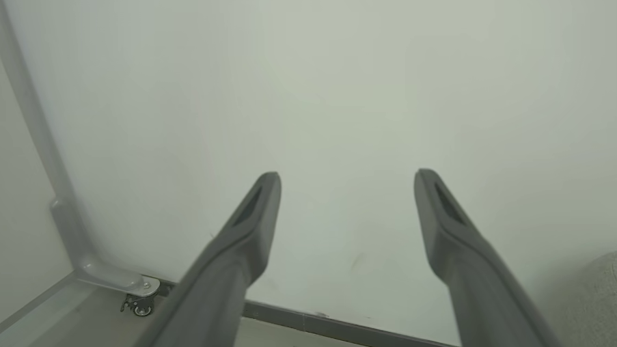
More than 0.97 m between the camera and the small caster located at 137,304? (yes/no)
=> no
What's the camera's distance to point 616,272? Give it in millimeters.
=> about 307 mm
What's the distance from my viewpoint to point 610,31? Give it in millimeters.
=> about 298 mm
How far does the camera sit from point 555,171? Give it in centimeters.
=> about 36.9 cm
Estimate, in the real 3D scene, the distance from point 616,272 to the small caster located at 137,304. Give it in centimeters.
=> about 76.0 cm
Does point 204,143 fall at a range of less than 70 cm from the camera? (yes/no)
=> yes
